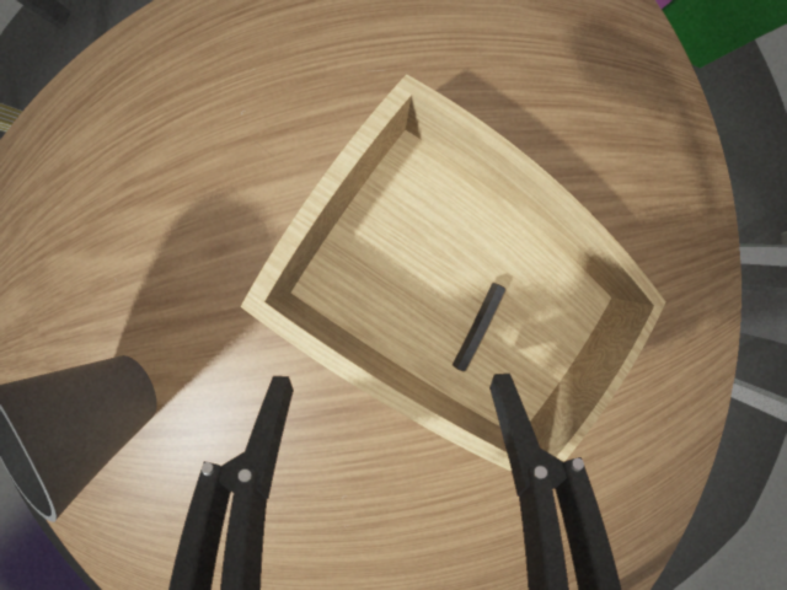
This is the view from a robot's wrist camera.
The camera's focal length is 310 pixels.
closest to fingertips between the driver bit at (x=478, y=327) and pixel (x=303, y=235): driver bit at (x=478, y=327)
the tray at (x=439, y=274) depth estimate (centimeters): 14.1
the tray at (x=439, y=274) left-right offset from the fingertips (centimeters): right 2.2
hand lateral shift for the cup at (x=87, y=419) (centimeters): left 14.0
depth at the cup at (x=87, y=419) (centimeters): 8.5
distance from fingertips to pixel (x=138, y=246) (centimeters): 16.1
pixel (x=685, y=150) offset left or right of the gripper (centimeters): right 21.8
